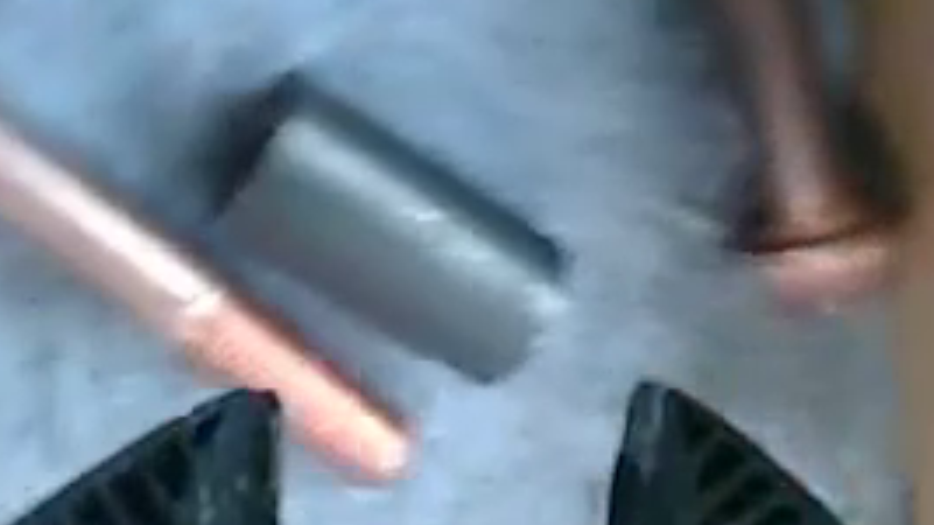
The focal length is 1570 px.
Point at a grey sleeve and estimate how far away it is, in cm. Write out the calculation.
Location: (390, 229)
Endpoints: (253, 154), (548, 327)
Apparent size = sqrt((548 - 253)^2 + (327 - 154)^2) = 342 px
True size: about 3.5 cm
Depth = focal length * true size / apparent size = 1570 * 3.5 / 342 = 16.1 cm
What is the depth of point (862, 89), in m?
0.178
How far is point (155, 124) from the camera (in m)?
0.154
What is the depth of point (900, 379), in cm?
18.5
